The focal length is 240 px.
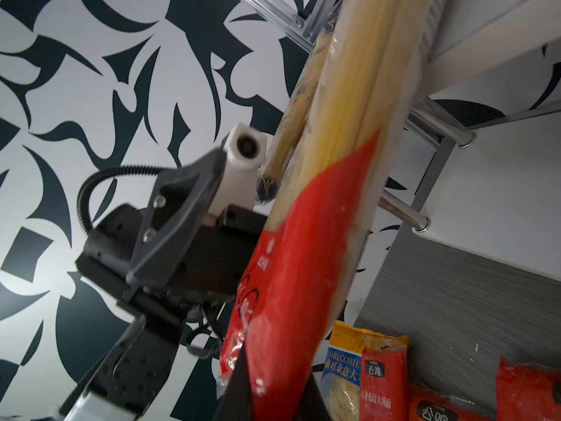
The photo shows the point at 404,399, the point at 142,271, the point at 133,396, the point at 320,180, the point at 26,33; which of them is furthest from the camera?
the point at 26,33

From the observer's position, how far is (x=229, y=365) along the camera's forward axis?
0.259 ft

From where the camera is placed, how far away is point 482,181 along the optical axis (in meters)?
0.37

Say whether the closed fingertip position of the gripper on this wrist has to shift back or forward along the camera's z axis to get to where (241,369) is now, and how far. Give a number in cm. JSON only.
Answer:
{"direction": "back", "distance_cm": 2.7}

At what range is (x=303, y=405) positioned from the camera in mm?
62

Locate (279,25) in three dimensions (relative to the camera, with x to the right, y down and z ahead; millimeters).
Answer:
(-3, -400, 548)

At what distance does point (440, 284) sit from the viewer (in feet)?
1.40

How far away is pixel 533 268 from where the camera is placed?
269 mm

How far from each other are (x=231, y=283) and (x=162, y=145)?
459mm

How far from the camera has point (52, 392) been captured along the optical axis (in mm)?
505

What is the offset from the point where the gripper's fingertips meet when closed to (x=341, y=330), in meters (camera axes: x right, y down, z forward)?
(0.140, 0.204, 0.441)

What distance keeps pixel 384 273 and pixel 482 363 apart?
0.24 meters

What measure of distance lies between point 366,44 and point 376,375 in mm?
450

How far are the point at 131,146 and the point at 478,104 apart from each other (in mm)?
733

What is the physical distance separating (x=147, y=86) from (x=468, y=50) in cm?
57.9

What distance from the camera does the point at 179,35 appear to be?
0.51 meters

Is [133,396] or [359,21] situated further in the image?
[133,396]

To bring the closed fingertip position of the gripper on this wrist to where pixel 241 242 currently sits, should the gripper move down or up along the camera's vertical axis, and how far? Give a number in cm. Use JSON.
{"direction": "up", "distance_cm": 2.8}

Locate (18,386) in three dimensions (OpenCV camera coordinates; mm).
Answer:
(-565, 356, 491)

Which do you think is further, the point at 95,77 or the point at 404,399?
the point at 95,77

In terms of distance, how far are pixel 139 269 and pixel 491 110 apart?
66.7 cm

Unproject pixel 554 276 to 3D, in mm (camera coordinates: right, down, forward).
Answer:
(288, 64, 252)

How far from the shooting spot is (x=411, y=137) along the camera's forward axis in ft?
2.09

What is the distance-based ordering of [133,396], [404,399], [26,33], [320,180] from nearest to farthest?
[320,180] < [133,396] < [404,399] < [26,33]

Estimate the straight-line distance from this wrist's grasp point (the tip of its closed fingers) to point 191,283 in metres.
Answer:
0.07

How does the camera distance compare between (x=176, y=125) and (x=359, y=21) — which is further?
(x=176, y=125)

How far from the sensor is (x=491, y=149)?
380 mm
